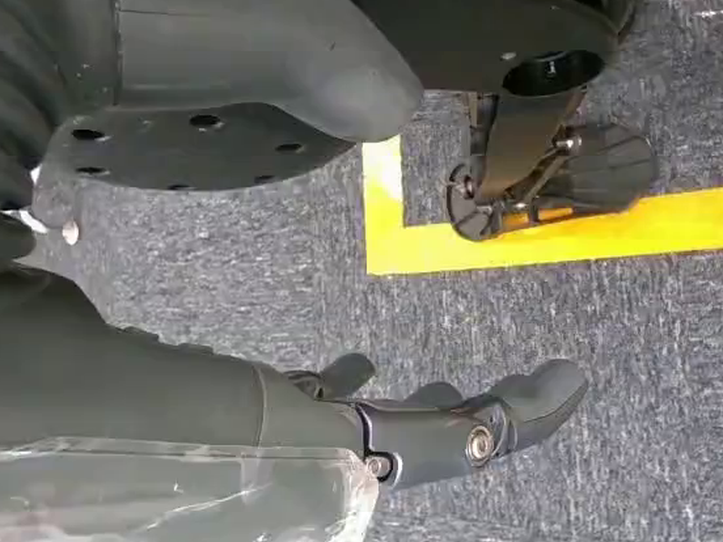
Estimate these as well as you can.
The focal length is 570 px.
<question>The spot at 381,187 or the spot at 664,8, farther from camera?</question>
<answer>The spot at 381,187 is further.</answer>
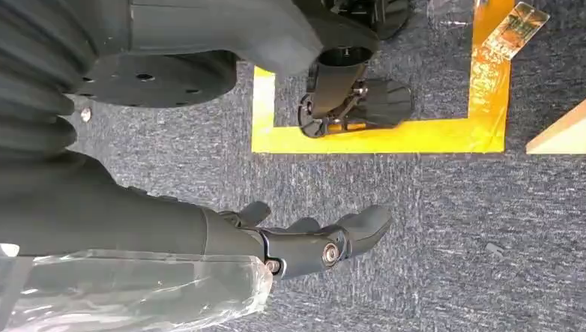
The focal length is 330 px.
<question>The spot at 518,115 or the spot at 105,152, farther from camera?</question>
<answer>The spot at 105,152 is further.</answer>
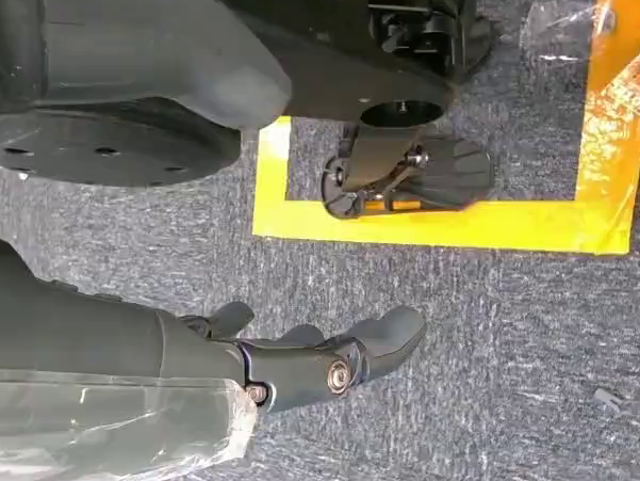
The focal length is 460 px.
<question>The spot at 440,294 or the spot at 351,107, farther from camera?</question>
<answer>The spot at 440,294 is further.</answer>
